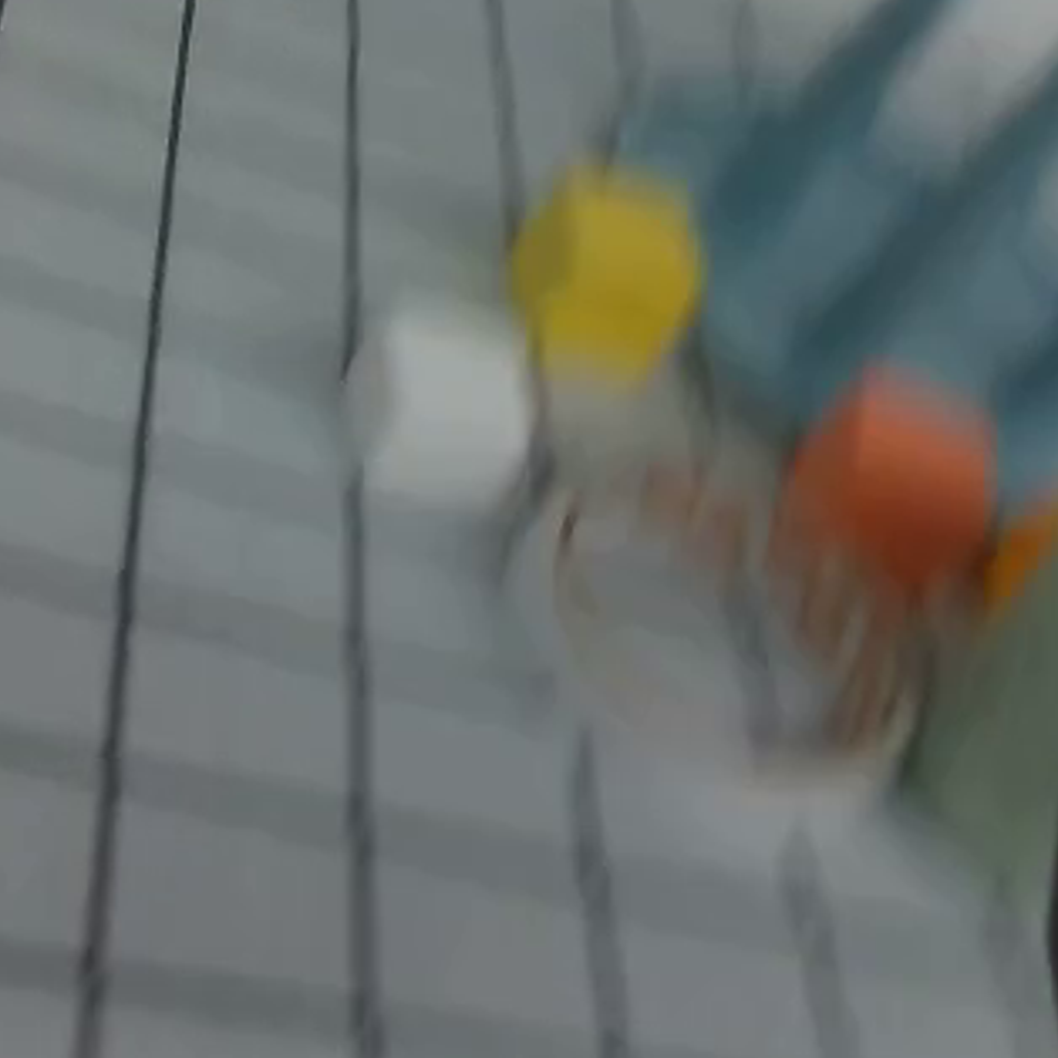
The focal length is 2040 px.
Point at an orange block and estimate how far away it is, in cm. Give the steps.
Pixel: (891, 476)
Opposite edges: (818, 422), (987, 533)
Apparent size = √((987 - 818)² + (533 - 422)²) = 202 px
Actual size ≈ 4.7 cm
Depth = focal length · actual size / apparent size = 2040 · 4.7 / 202 = 47.5 cm
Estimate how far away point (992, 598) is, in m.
0.484
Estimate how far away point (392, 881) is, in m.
0.350
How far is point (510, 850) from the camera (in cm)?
36.7
